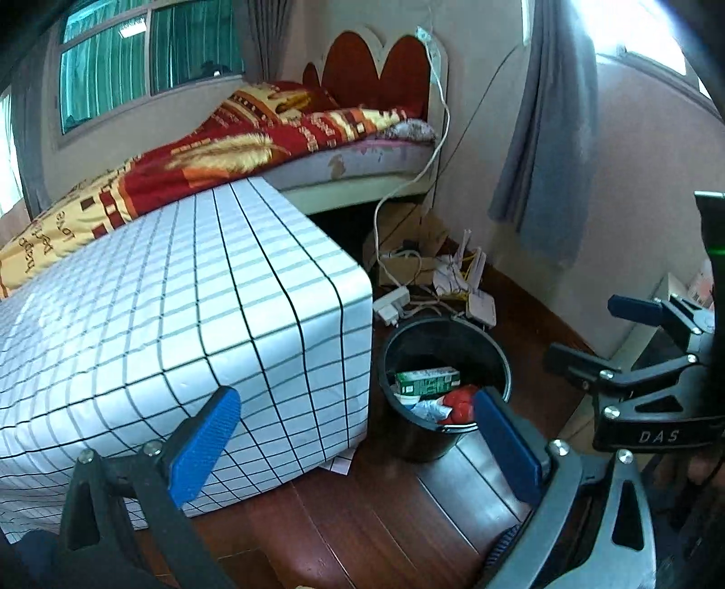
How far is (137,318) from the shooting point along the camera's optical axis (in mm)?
247

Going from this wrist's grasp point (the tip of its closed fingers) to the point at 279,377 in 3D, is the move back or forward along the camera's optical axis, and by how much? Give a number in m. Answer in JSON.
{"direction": "forward", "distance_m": 0.147}

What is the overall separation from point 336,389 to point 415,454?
290 mm

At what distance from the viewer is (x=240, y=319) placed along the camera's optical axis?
0.790 feet

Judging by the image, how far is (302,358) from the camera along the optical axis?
0.926 feet

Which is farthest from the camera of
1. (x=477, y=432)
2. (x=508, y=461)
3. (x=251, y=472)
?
(x=477, y=432)

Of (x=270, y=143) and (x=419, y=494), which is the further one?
(x=270, y=143)

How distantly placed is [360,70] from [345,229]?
884 millimetres

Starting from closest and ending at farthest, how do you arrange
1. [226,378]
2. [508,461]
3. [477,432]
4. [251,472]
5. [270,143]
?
[508,461]
[226,378]
[251,472]
[477,432]
[270,143]

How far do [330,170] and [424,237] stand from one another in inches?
18.36

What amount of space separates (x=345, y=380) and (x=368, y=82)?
137.4cm

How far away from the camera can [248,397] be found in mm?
265

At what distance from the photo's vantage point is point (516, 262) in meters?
0.863

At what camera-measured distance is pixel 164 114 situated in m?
1.245

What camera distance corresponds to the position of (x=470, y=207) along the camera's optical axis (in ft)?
3.130

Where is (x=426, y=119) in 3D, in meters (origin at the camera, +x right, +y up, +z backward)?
(0.281, 0.738, -0.871)

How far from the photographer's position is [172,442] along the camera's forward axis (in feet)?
0.242

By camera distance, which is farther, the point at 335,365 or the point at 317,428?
the point at 317,428

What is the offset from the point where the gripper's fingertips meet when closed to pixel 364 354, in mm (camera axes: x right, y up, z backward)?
(13, -20, -199)

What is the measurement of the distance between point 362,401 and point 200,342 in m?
0.243

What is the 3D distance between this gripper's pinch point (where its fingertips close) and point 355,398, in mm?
256

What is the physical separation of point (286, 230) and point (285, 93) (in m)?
1.375

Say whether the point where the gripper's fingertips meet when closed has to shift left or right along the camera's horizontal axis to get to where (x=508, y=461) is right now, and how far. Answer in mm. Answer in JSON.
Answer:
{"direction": "right", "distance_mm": 56}

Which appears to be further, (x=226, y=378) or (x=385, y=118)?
(x=385, y=118)

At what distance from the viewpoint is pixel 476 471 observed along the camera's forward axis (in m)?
0.507

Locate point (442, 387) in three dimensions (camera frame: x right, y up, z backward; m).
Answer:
(0.179, -0.159, -0.532)

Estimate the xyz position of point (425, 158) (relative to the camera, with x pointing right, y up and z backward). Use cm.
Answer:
(27.4, 57.5, -92.7)
